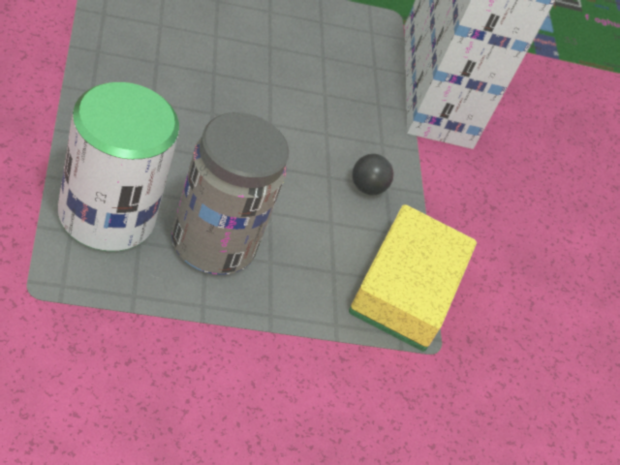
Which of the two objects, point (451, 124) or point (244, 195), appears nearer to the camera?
point (244, 195)

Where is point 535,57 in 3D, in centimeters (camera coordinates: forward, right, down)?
(113.5, 23.1, -17.9)

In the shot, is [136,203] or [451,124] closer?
[136,203]

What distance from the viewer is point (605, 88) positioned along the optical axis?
3.722 feet

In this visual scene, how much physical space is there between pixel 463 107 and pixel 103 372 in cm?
40.8

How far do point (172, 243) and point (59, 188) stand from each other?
0.10 meters

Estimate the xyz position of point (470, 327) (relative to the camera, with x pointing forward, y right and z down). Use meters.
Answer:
(0.878, 0.127, 0.076)

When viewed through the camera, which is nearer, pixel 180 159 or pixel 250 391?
pixel 250 391

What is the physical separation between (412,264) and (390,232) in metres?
0.03

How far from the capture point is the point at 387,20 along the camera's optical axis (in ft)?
3.63

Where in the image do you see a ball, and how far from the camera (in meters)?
(372, 174), 0.915 meters

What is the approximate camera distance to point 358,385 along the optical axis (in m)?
0.81

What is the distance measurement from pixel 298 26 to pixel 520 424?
0.45m

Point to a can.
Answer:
(116, 165)

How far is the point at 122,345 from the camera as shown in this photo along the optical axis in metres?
0.78

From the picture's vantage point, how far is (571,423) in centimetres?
84.4

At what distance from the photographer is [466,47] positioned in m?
0.93

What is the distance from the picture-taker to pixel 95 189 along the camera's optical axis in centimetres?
77.4

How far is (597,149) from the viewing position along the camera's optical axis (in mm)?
1067
